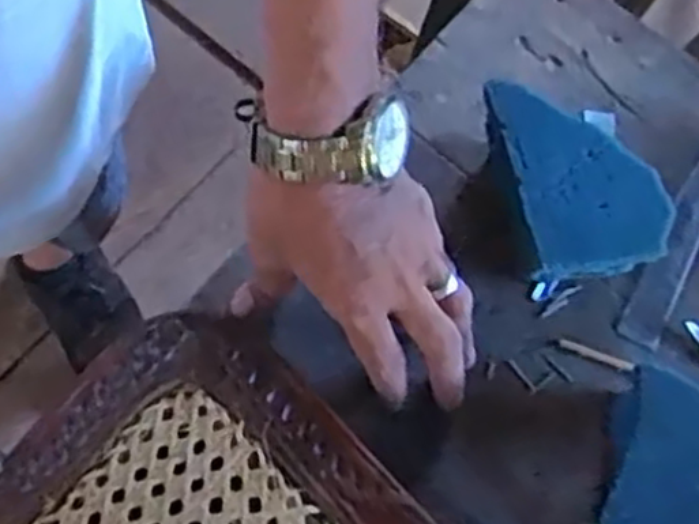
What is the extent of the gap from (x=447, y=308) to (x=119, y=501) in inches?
7.50

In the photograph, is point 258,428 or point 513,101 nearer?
point 258,428

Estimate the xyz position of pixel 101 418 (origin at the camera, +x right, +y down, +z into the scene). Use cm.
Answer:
(-12.6, 7.9, 47.4)

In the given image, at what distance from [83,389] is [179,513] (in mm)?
80

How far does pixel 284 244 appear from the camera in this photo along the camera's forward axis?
45.4 centimetres

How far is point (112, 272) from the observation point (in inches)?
46.78

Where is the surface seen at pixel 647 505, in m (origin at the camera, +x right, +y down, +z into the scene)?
(0.145, 0.119, 0.482)

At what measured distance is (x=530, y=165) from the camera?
0.531 metres

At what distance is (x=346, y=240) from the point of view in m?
0.452

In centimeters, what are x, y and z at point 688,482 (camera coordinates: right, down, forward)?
(16.6, 10.8, 48.7)

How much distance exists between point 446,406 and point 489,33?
0.805ft

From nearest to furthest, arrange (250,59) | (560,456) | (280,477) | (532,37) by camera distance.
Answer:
1. (280,477)
2. (560,456)
3. (532,37)
4. (250,59)

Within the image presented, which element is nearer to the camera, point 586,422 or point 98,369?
point 98,369

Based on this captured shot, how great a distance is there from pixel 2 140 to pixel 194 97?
35.03 inches

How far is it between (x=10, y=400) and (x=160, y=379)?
2.444ft

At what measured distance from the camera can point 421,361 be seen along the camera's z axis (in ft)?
1.647

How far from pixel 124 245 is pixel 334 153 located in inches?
35.40

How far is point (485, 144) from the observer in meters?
0.570

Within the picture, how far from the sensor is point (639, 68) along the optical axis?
0.619 m

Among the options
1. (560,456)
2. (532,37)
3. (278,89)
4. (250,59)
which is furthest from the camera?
(250,59)

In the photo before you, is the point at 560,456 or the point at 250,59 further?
the point at 250,59

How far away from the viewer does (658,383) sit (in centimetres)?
50.0

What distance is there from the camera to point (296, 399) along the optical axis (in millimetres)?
484
